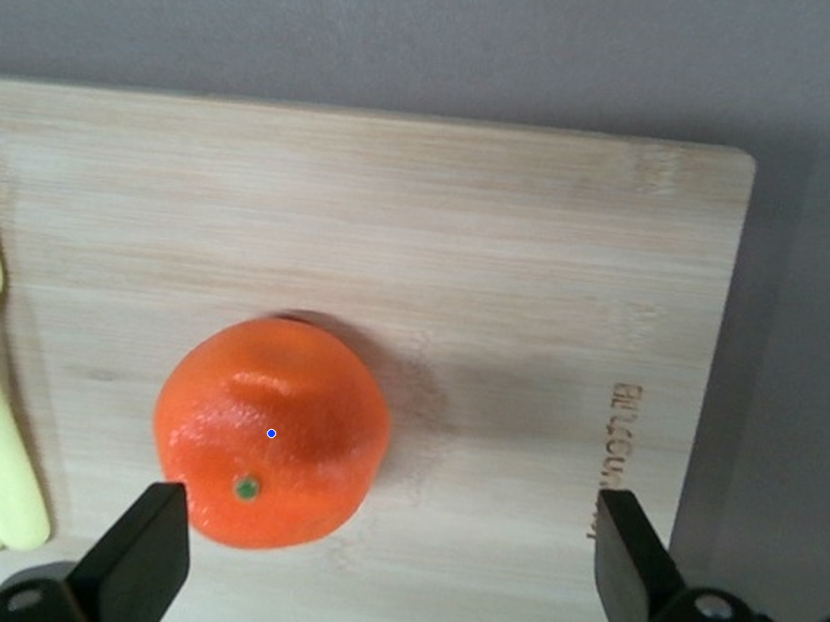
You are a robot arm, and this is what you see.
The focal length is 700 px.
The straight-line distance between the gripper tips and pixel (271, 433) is 6 cm.
